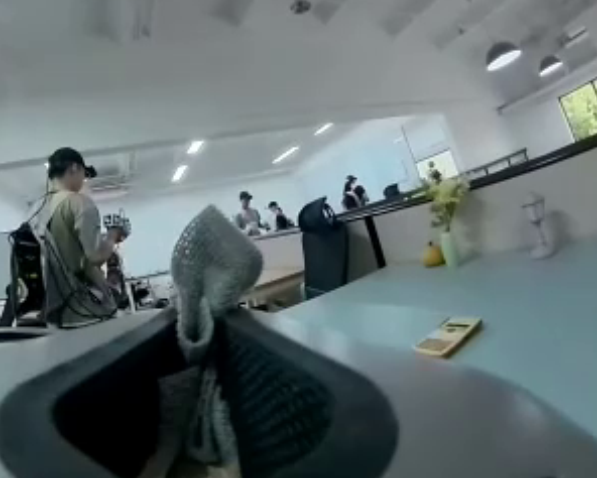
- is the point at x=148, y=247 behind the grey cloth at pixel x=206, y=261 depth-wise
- yes
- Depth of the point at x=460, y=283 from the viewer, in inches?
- 36.9in
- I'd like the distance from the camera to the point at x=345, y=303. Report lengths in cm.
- 109.5cm
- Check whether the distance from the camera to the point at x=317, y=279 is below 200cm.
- yes
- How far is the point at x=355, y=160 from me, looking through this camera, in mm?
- 5717mm
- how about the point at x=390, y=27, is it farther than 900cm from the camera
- no
